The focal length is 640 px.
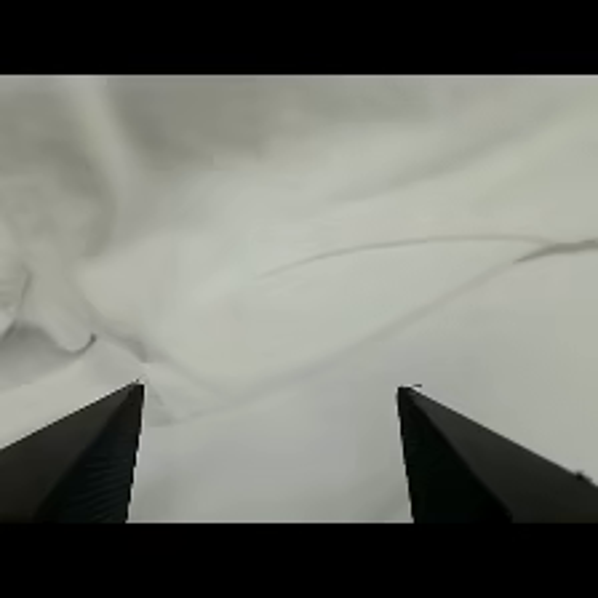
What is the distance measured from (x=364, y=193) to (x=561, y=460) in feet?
0.723

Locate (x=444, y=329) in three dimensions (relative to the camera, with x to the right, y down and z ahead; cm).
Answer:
(7.0, 0.9, 27.1)

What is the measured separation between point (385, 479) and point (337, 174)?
5.92 inches

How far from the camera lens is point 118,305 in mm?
205

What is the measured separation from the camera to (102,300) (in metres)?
0.202

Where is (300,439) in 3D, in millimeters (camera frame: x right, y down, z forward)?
(9, 53, 262)

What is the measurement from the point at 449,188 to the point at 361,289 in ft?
0.165

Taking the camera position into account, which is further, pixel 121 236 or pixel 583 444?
pixel 583 444

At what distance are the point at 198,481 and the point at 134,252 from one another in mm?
98

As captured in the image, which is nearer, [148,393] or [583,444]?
[148,393]

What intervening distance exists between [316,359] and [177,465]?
66mm

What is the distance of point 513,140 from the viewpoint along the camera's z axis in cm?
24.4

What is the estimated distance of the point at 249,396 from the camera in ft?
0.791

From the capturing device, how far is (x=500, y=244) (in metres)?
0.264

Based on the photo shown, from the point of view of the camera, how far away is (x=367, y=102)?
210mm

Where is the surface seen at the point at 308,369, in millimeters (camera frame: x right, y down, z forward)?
(11, 23, 248)

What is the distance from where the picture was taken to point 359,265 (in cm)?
23.7

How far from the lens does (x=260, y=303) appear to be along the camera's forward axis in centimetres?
22.5

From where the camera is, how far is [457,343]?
0.913 feet

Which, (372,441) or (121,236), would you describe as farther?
(372,441)

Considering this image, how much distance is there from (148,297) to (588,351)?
0.230m
